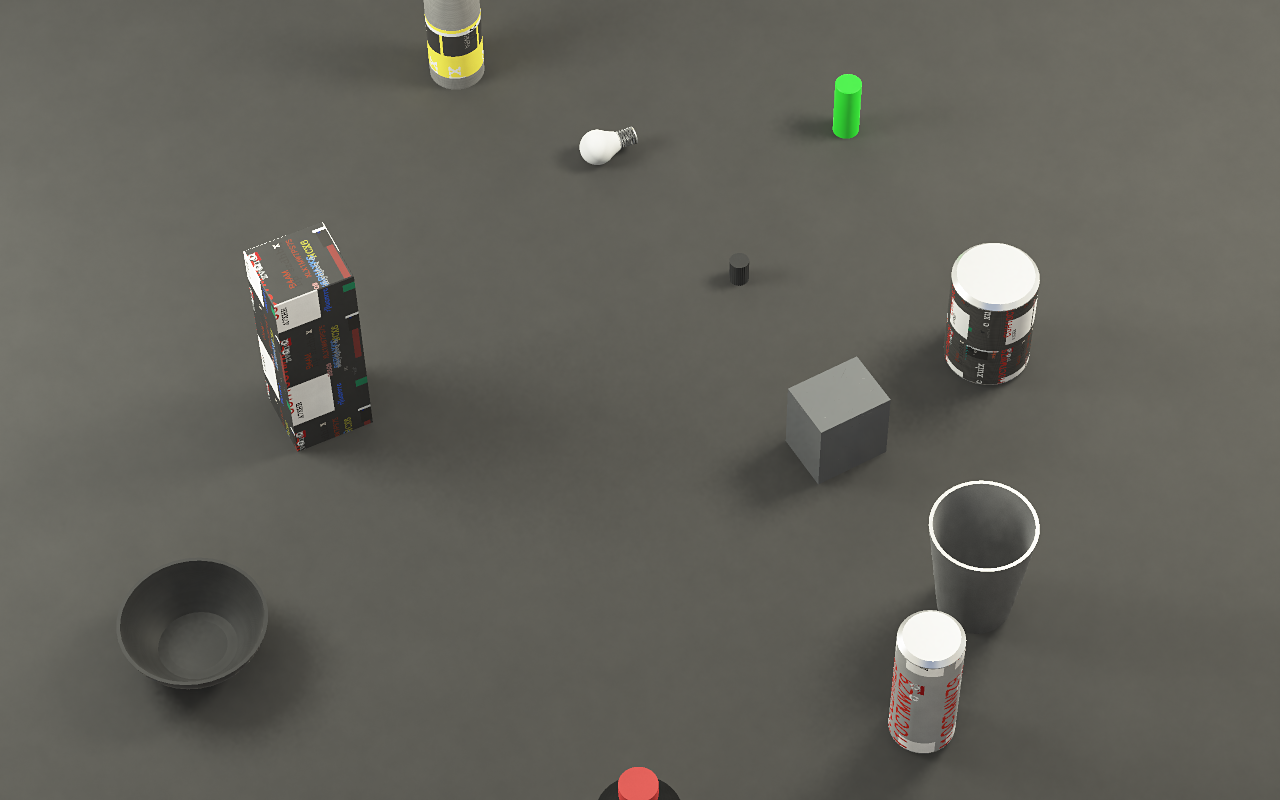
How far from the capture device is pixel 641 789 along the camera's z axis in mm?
2358

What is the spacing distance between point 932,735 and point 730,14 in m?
0.822

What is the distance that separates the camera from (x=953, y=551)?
261.1cm

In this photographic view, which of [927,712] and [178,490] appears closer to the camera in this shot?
[927,712]

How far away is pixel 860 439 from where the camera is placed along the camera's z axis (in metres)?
2.679

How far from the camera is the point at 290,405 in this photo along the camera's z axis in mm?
2669

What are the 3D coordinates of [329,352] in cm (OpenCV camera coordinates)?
(-25.6, -3.9, 264.1)

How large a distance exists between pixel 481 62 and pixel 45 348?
489mm

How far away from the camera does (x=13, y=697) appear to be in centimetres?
257.9

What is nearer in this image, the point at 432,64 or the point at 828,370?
the point at 828,370

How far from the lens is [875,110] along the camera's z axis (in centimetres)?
294.9

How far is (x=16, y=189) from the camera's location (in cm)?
290.3

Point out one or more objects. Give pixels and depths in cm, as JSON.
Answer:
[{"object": "can", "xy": [926, 681], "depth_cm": 244.8}, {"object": "cup", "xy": [981, 551], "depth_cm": 261.8}]

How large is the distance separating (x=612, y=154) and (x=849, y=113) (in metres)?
0.218

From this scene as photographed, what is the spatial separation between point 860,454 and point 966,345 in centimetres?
13.2

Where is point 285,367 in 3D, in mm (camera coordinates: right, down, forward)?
(-291, -27, 2629)

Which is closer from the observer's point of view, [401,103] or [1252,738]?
[1252,738]

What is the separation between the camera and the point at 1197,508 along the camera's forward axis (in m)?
2.678
